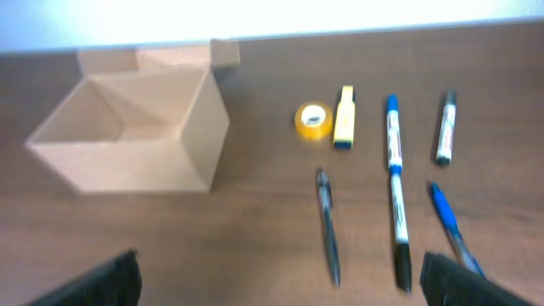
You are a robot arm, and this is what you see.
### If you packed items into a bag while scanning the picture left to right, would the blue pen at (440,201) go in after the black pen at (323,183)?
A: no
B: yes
B

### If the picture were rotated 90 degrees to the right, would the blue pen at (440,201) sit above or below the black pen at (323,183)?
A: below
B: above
A

